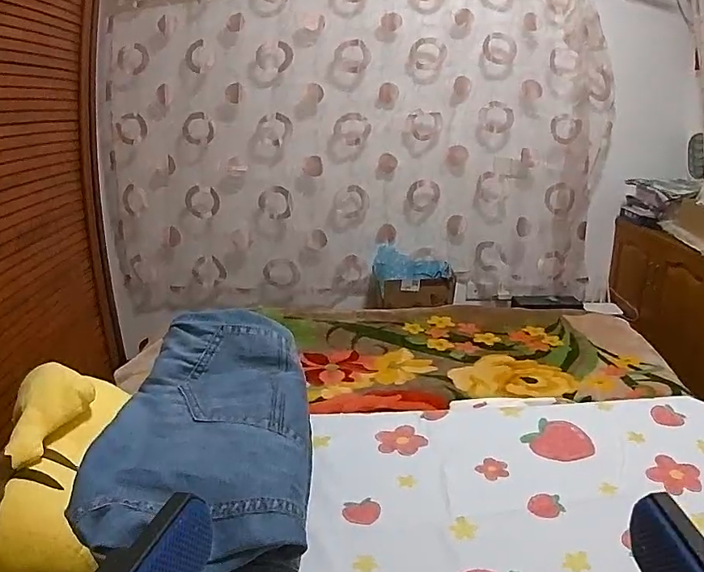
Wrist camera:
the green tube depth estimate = no green tube visible
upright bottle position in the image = no upright bottle visible
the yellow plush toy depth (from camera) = 53.0 cm
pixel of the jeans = (205,450)
